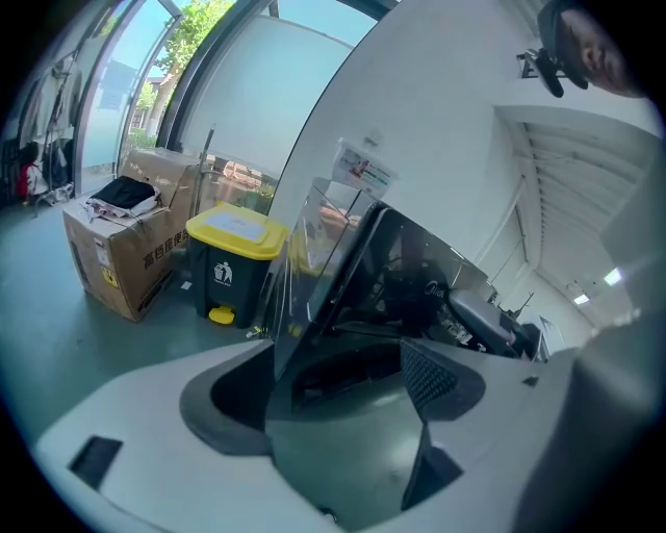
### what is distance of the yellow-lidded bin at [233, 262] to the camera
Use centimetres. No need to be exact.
52

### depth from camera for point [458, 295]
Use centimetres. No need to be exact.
13

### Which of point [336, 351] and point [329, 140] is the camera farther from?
point [329, 140]

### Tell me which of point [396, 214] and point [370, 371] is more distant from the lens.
point [370, 371]

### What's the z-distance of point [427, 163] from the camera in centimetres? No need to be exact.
89

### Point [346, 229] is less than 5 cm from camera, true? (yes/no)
no

